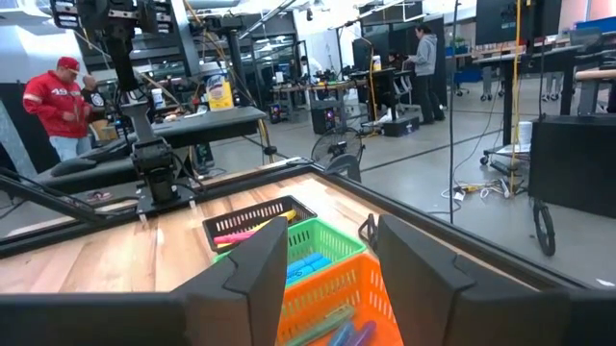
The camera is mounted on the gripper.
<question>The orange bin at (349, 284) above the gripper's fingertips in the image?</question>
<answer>No.</answer>
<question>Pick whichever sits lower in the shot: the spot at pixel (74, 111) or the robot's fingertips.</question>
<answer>The robot's fingertips.</answer>
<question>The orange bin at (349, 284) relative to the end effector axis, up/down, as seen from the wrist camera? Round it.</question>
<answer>Down: 18 centimetres.</answer>
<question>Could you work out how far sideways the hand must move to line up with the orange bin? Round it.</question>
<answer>Right: 4 centimetres.</answer>
